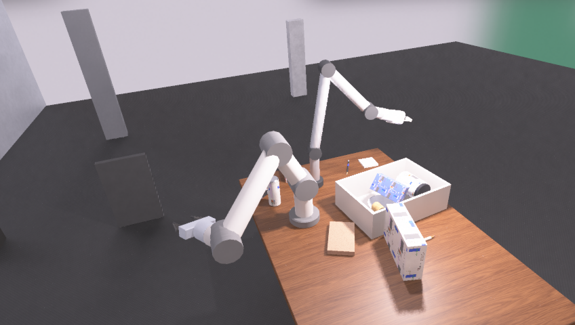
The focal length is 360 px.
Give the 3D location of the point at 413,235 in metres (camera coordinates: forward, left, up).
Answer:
(1.141, -0.403, -0.234)

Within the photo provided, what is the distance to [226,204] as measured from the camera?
2.677 metres

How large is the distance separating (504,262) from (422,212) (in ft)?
1.061

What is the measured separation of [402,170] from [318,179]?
0.390 m

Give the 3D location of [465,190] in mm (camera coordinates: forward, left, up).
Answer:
(2612, -1306, -207)

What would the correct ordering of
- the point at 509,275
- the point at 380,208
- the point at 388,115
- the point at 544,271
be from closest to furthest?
1. the point at 509,275
2. the point at 380,208
3. the point at 388,115
4. the point at 544,271

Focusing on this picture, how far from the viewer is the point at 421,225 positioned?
4.598 ft

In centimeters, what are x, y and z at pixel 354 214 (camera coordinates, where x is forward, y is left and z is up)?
(142.2, -27.0, -20.7)

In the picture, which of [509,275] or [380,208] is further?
[380,208]

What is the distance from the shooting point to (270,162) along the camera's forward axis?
1234 mm

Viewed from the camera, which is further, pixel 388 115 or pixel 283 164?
pixel 388 115

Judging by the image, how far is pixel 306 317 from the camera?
42.44 inches

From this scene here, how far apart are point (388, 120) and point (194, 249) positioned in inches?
57.35

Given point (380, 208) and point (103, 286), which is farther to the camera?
point (103, 286)

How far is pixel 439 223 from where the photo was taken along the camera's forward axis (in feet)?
4.607

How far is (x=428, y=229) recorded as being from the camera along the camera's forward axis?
1.381 m

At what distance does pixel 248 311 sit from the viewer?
183.4 centimetres

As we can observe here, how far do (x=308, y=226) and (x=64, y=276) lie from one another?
165.5 centimetres

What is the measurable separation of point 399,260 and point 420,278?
0.282ft

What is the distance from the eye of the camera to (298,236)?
1.397m

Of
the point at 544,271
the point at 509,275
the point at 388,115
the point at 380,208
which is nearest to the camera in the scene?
the point at 509,275

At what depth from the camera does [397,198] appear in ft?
4.671

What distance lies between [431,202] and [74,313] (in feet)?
6.225
